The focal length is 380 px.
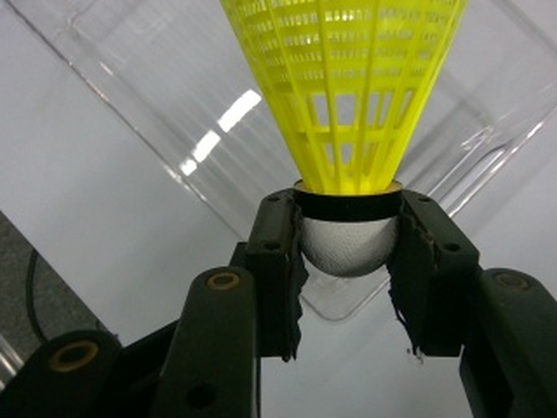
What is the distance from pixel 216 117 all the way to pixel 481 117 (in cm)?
16.9

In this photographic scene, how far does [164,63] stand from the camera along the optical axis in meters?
0.253

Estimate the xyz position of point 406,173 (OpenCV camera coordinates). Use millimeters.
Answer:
(81, -23, 233)

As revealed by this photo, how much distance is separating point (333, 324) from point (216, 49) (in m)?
0.192

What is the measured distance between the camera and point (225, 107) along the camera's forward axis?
9.76 inches

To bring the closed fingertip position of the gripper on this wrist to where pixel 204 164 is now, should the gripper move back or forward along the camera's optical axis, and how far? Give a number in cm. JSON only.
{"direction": "forward", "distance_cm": 13.6}

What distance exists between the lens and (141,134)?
0.253 m

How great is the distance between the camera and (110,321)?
0.252 metres

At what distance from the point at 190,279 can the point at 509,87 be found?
0.781ft

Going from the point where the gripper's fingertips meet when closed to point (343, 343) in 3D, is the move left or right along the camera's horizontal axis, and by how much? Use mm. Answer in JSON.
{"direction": "right", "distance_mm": 22}

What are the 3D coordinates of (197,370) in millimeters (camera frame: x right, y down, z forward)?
(-11, 22, 52)

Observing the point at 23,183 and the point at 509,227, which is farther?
the point at 23,183

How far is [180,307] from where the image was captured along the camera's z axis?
0.813 feet

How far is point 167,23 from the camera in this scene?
25.3 cm

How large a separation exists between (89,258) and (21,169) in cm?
7.4

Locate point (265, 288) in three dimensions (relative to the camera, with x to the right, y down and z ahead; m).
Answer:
(-0.002, 0.016, 0.076)

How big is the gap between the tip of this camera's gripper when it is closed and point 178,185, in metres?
0.163

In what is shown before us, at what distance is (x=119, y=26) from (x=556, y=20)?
28.4cm

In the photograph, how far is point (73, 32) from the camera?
25.9cm

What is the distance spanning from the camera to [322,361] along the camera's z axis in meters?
0.236

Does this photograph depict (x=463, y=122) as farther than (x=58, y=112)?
No

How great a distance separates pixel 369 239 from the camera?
89 millimetres

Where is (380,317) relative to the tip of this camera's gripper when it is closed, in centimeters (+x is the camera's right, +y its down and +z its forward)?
(4.5, 6.1, 12.1)

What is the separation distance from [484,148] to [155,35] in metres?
0.225

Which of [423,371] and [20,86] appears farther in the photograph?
[20,86]
